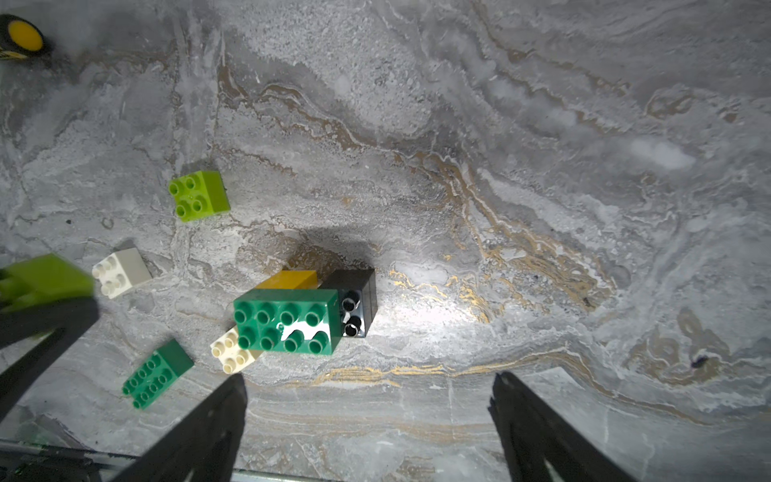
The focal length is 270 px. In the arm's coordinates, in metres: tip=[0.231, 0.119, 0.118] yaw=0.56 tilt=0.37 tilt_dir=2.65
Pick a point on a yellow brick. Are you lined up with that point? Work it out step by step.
Yellow brick: pixel (287, 280)
Spot straight below the gripper: (403, 285)
Error right in the image ≈ -0.083 m
Error up in the image ≈ 0.005 m
Image right, in the arm's axes = (cos(yaw), sin(yaw)) = (cos(0.56), sin(0.56)) = (0.847, 0.531)
Image up, in the arm's axes = (-sin(yaw), cos(yaw)) = (-0.531, 0.847)
Move = error right × image right + error up × image up = -0.083 × (0.847, 0.531) + 0.005 × (-0.531, 0.847) = (-0.073, -0.040) m
Target = tip + move = (0.231, 0.119) + (-0.073, -0.040) = (0.158, 0.079) m
Distance to move = √((-0.073)² + (-0.040)²) = 0.083 m
Lined up (within 0.02 m)? 0.083 ≥ 0.02, so no
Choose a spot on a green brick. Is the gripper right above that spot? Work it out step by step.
Green brick: pixel (285, 320)
Spot straight below the gripper: (403, 285)
Error right in the image ≈ -0.065 m
Error up in the image ≈ -0.005 m
Image right, in the arm's axes = (cos(yaw), sin(yaw)) = (cos(0.56), sin(0.56)) = (0.847, 0.531)
Image up, in the arm's axes = (-sin(yaw), cos(yaw)) = (-0.531, 0.847)
Move = error right × image right + error up × image up = -0.065 × (0.847, 0.531) + (-0.005) × (-0.531, 0.847) = (-0.052, -0.039) m
Target = tip + move = (0.231, 0.119) + (-0.052, -0.039) = (0.179, 0.080) m
Distance to move = √((-0.052)² + (-0.039)²) = 0.065 m
Lined up (within 0.02 m)? 0.065 ≥ 0.02, so no
